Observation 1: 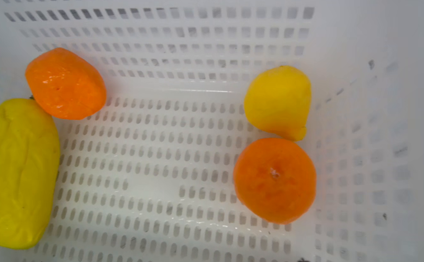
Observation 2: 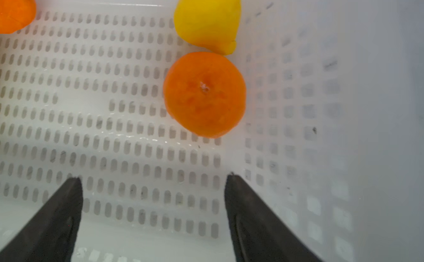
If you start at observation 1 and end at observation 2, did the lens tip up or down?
down
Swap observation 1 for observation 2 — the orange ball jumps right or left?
left
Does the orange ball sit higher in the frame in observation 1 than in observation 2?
no
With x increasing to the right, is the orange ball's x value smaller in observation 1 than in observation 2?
no
